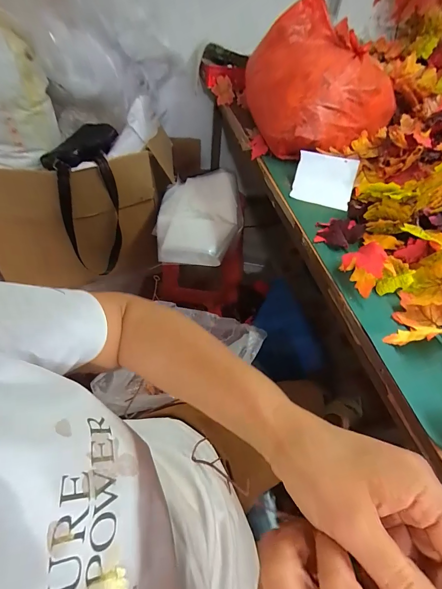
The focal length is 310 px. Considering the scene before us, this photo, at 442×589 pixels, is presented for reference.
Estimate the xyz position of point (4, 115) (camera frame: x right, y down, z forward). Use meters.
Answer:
(-0.591, -0.488, 0.846)

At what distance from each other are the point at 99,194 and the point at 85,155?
0.122 m

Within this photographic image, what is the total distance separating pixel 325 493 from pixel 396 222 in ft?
1.928

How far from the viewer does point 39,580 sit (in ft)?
0.584

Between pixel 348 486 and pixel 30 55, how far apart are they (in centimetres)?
120.5

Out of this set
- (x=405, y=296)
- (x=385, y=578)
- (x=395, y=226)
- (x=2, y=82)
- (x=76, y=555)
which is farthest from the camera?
(x=2, y=82)

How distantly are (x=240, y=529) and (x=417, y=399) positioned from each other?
0.971 feet

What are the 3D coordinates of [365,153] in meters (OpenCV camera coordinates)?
(0.367, -0.357, 0.786)

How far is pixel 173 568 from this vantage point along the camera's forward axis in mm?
247

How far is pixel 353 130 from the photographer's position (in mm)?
823

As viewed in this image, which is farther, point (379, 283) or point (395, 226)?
point (395, 226)

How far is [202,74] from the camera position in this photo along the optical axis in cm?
119.2

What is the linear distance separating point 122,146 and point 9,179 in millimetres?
370

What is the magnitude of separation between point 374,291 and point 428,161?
16.47 inches

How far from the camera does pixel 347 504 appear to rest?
155 mm

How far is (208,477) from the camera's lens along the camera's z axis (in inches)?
15.64

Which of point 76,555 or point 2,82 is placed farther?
point 2,82

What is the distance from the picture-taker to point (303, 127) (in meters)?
0.798

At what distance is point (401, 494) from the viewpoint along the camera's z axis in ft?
0.529

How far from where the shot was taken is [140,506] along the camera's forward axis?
0.248 metres

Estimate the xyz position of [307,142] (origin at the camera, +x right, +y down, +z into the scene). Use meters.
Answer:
(0.231, -0.406, 0.829)

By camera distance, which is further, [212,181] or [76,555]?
[212,181]

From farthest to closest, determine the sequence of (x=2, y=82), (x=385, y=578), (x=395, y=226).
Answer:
(x=2, y=82), (x=395, y=226), (x=385, y=578)
